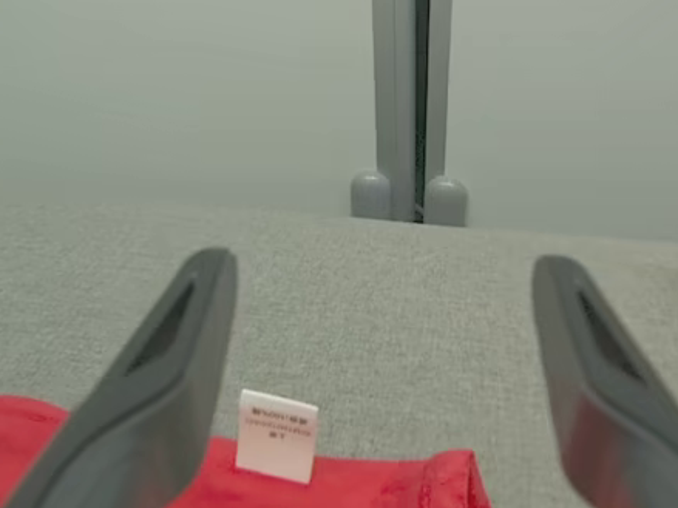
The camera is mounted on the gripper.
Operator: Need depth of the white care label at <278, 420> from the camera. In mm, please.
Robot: Roughly 238 mm from the viewpoint.
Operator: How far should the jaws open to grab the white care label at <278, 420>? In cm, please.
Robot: The white care label at <278, 420>: about 2.5 cm.
